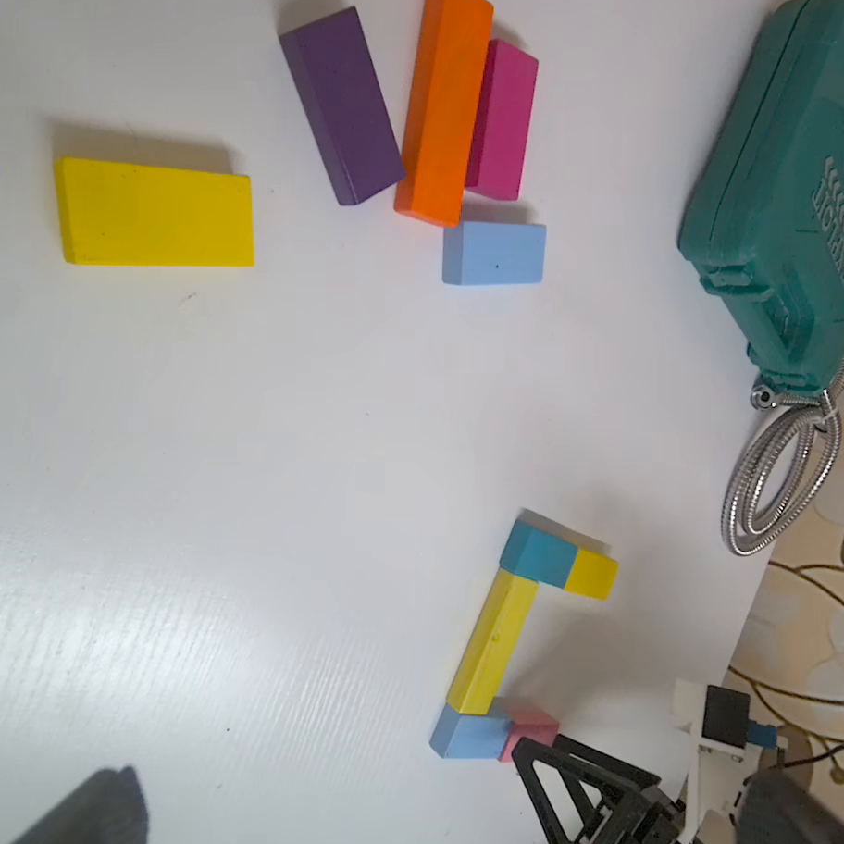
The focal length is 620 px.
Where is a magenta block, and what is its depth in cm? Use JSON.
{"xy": [509, 81], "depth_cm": 28.5}
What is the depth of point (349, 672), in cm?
33.4
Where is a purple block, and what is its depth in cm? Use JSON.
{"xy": [324, 47], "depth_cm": 23.0}
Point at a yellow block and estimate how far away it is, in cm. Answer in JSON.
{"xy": [139, 213], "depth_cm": 20.2}
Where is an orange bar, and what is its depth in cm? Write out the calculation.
Position in the image: (459, 17)
Edges: (410, 95), (477, 106)
Span in the image = √((477 − 410)² + (106 − 95)²) = 68 px
Physical span ≈ 3.0 cm
Depth = focal length × physical span / span in the image = 620 × 3.0 / 68 = 27.4 cm
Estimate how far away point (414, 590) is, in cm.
35.1
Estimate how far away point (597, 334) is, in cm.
40.0
